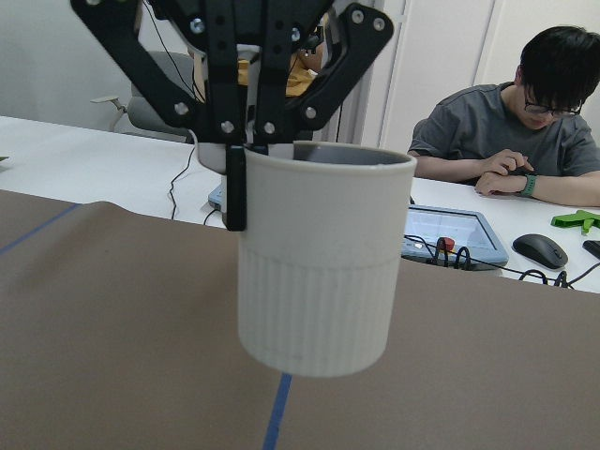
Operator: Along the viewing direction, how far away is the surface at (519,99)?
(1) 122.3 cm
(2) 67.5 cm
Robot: 1
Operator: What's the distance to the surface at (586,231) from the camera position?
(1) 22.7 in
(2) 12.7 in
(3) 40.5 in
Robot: 3
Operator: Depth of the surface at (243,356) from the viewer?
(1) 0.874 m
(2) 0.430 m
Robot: 2
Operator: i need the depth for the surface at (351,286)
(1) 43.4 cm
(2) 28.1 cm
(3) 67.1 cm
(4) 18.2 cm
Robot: 4
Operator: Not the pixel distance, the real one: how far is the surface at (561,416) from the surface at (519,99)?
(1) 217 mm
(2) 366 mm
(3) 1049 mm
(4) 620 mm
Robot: 3
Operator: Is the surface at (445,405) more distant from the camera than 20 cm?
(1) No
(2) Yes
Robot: 2
